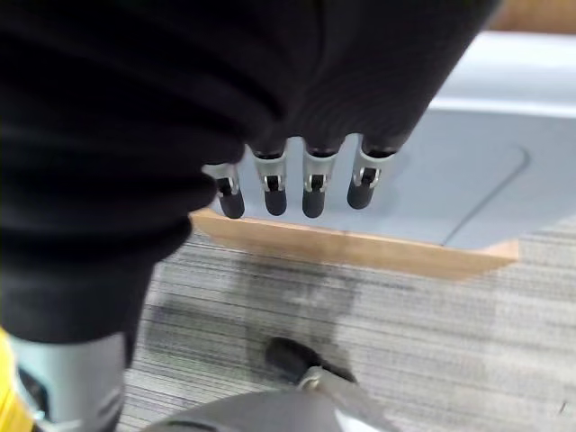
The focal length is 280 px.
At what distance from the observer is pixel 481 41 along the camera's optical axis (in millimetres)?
126

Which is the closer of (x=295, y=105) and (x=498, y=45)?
(x=295, y=105)

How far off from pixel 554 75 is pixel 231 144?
14.8 centimetres

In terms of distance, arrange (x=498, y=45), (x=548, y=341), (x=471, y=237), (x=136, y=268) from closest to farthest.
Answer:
1. (x=136, y=268)
2. (x=498, y=45)
3. (x=471, y=237)
4. (x=548, y=341)

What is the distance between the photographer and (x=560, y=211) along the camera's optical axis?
9.09 inches

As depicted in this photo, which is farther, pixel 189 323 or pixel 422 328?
pixel 189 323

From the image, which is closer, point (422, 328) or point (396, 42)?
point (396, 42)

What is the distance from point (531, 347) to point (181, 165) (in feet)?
2.171

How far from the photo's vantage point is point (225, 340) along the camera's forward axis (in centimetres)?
57.7

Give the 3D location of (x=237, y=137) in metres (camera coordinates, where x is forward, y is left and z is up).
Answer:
(0.071, 0.009, 0.023)

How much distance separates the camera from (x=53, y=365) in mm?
60

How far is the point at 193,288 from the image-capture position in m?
0.622

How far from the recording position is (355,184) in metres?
0.151

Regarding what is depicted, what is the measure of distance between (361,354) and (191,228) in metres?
0.540

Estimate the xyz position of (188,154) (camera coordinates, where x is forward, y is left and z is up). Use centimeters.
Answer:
(6.1, 1.9, 1.6)

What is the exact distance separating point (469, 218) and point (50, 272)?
0.336 meters

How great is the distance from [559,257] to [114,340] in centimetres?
71.7

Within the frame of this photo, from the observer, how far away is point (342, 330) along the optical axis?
21.48 inches

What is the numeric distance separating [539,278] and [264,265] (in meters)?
0.512

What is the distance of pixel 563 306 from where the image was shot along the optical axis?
493mm

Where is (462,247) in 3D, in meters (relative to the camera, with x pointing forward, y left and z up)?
(0.379, -0.249, -0.024)

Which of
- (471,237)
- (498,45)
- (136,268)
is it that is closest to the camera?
(136,268)

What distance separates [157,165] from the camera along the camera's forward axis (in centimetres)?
5.7
